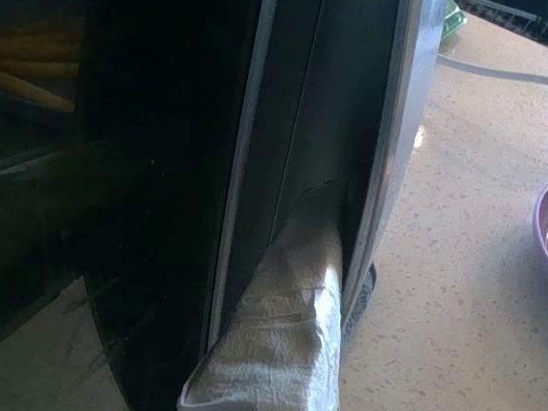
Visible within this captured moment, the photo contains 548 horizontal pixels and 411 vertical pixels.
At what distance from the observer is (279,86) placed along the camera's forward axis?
13.3 cm

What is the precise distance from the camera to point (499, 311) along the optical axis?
1.095 feet

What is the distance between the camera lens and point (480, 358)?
30.5 centimetres

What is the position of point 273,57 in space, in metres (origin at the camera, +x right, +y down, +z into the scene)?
(0.000, -0.030, 0.130)

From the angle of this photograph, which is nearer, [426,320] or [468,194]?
[426,320]

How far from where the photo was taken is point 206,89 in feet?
0.430

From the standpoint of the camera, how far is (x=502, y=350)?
0.311 meters

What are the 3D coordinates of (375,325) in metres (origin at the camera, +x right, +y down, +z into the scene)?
(0.051, 0.061, 0.312)

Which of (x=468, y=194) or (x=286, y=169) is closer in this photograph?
(x=286, y=169)

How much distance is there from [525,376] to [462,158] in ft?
0.637

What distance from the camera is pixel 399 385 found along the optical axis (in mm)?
285

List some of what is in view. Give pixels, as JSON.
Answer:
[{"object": "curved silver handle", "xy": [419, 69]}]

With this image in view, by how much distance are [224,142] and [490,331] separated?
0.240m

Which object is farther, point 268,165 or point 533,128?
point 533,128

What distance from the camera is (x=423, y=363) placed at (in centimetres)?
29.7

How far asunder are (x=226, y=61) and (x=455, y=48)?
0.534 meters

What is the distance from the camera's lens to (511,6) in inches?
42.75

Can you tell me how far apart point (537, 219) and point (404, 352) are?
13.4 centimetres
